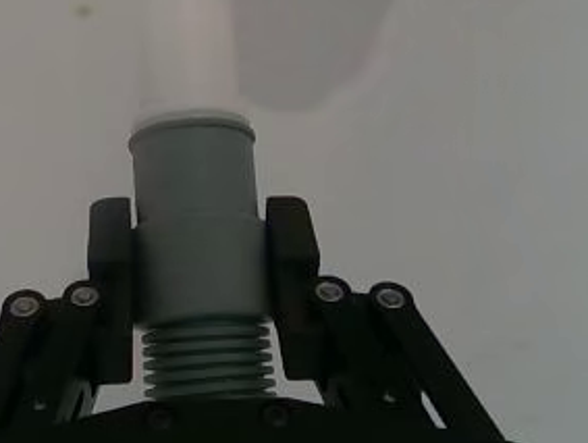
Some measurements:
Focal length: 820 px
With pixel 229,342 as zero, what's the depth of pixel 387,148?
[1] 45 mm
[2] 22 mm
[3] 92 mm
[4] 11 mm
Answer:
3
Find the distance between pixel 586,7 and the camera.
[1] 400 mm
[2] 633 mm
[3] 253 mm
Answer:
3
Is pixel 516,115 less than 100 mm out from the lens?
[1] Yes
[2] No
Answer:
2
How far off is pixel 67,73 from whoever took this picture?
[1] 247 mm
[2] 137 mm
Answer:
1
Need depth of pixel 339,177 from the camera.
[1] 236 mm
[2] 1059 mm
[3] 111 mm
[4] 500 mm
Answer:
1
